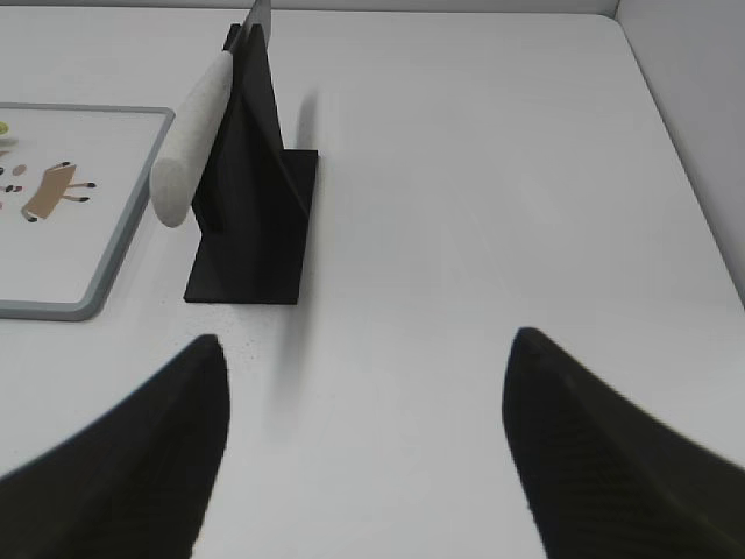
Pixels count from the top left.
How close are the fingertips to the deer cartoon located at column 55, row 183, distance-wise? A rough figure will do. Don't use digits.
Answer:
Forty-four centimetres.
